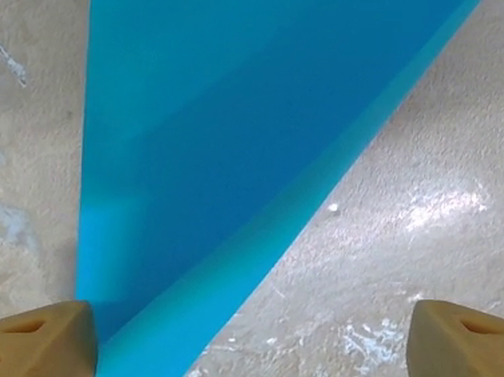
Q1. If the end effector travels 2 cm straight along where it's pointed, does it stop short of the teal paper @ (x=262, y=28)? (yes/no)
A1. Yes.

Q2. Based on the wrist camera, what up or down move of the end effector aligns it with the teal paper @ (x=262, y=28)? Measure in cm.
A2. 4.1 cm up.

